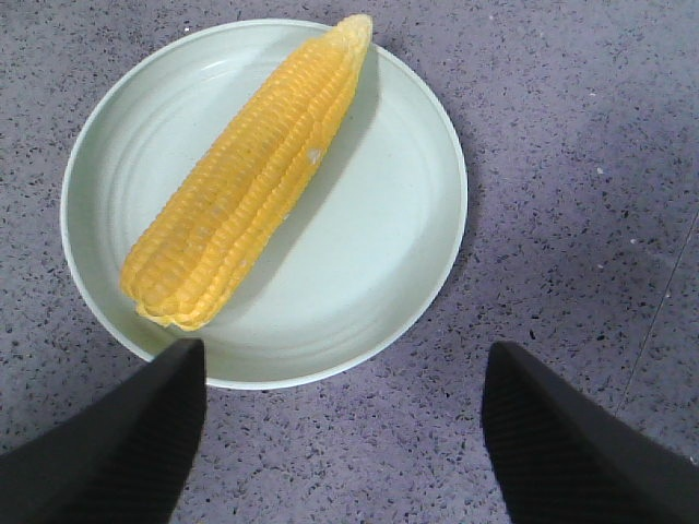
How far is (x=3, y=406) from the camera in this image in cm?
25.4

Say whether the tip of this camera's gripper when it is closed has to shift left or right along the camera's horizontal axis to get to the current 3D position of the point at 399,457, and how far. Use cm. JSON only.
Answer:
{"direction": "right", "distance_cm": 2.3}

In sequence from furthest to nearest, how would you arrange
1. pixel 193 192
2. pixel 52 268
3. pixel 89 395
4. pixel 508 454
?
pixel 52 268 > pixel 89 395 > pixel 193 192 > pixel 508 454

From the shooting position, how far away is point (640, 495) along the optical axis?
0.213 ft

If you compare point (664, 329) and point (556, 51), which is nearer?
point (664, 329)

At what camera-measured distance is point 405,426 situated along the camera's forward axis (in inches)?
9.91

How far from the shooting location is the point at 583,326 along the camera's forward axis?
0.881 ft

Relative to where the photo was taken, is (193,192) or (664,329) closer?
(193,192)

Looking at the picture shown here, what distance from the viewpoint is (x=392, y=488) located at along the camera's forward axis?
24.3cm

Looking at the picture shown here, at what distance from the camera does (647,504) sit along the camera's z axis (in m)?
0.063

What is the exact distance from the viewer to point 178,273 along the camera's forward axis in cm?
22.4

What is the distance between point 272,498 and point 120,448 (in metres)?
0.185

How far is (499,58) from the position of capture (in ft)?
1.055

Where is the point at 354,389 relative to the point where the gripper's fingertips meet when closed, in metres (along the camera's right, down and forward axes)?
(0.002, 0.040, 0.137)

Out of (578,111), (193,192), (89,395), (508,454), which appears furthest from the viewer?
(578,111)

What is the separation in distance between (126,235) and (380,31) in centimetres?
18.9

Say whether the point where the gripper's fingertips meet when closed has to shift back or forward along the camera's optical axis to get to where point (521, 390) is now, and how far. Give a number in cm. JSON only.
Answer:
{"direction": "back", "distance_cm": 2.0}

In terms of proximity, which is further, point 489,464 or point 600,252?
point 600,252

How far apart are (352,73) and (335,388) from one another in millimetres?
153

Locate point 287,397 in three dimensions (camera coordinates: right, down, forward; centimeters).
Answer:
(-2.9, 7.3, 25.6)

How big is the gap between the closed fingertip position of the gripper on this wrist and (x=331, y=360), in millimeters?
126

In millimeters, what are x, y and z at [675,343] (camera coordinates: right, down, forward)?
(160, 49, 267)

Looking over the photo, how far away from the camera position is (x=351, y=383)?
258 mm

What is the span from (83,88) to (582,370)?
12.17 inches

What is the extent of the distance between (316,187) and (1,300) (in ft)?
0.548

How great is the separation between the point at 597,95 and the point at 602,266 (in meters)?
0.105

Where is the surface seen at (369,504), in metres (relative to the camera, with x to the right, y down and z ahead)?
(0.009, 0.117, 0.241)
